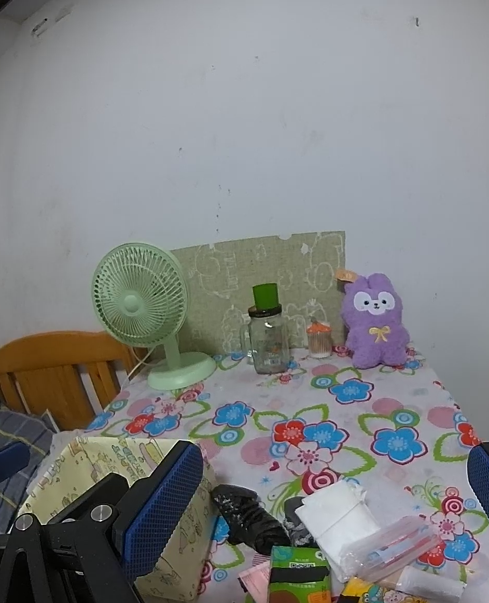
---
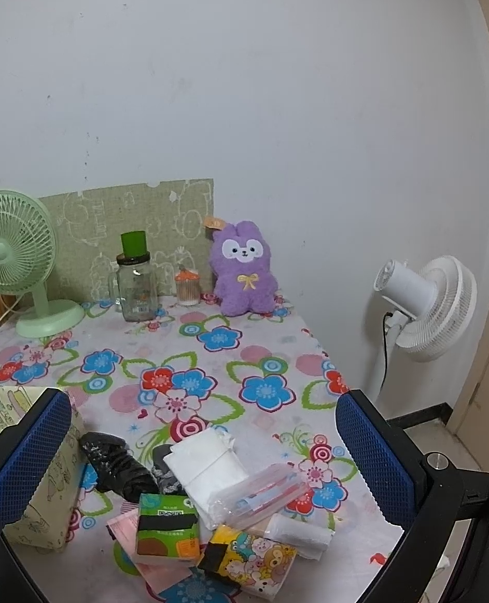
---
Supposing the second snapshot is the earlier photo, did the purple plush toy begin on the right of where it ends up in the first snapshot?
No

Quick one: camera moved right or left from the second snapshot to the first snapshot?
Left

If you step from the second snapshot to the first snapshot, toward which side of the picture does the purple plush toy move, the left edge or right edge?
Right edge

